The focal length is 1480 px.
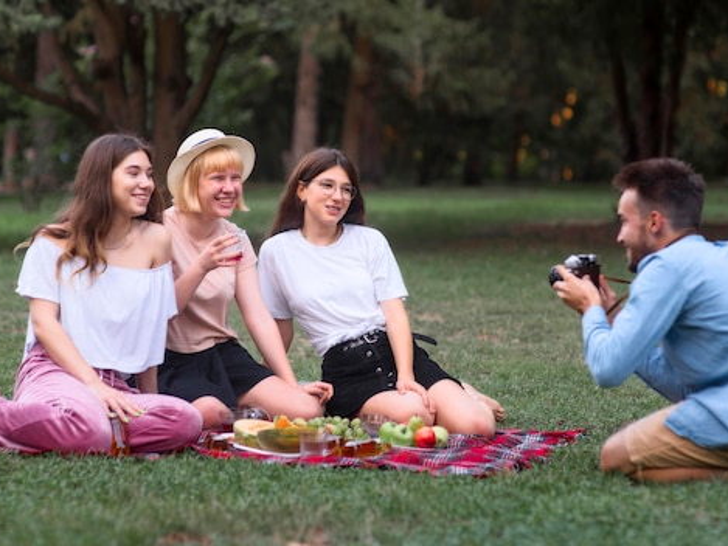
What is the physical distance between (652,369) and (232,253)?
187 centimetres

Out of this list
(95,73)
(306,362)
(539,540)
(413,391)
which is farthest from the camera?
(95,73)

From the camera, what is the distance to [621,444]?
5.71m

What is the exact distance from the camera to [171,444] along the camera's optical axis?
20.6ft

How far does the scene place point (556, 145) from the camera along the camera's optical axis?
2419 inches

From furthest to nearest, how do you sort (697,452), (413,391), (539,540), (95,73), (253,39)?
(253,39), (95,73), (413,391), (697,452), (539,540)

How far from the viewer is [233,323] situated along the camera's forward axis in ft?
40.7

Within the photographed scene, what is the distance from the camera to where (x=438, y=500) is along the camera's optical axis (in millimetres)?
5297

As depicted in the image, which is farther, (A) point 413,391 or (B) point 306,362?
(B) point 306,362

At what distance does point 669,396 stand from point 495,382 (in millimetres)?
3096

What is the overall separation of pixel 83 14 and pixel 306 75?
820 inches

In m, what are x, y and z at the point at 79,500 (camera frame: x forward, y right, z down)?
(5.27, -1.01, 0.81)

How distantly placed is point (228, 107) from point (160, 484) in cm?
3574

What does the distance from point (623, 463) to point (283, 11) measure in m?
13.0

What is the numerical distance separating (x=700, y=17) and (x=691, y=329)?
18.1 m

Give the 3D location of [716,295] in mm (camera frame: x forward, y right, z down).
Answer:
(5412, 1290, 82)

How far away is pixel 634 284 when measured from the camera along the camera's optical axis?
5420mm

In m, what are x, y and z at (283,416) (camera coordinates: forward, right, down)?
(6.50, -0.36, 0.63)

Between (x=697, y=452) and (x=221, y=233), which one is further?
(x=221, y=233)

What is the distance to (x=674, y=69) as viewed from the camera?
75.7 ft

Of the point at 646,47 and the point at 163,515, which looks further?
the point at 646,47

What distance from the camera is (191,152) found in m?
6.85

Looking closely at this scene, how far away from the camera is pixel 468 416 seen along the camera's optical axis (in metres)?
6.75
